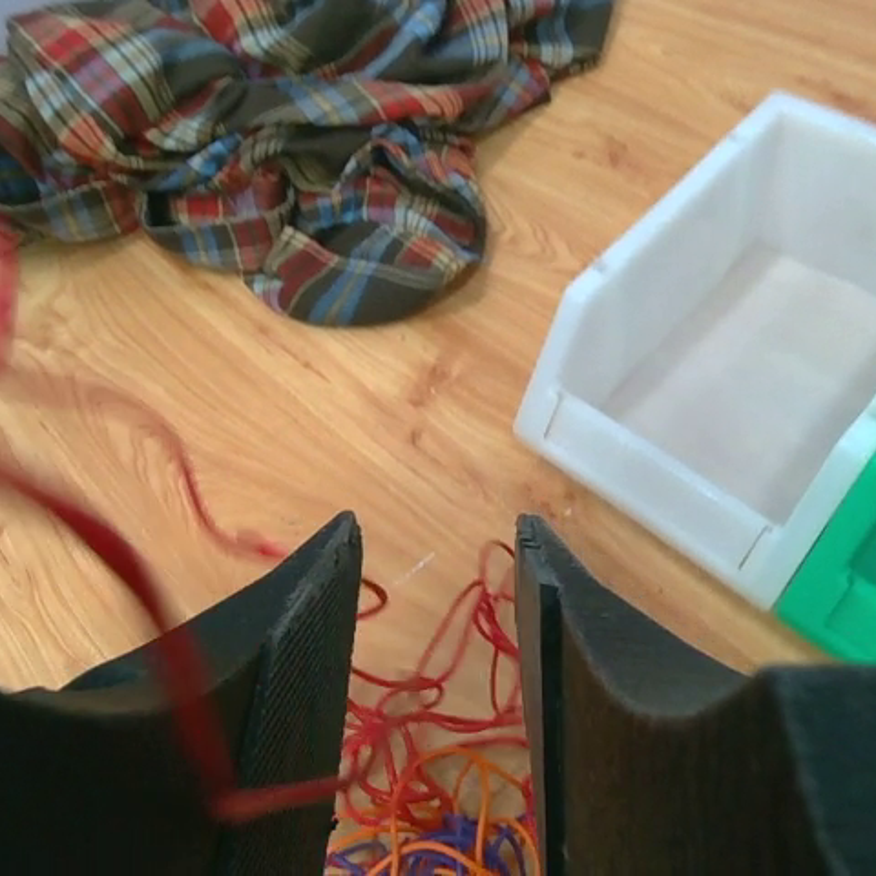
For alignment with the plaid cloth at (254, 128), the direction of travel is left.
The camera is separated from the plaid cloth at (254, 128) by 41 centimetres.
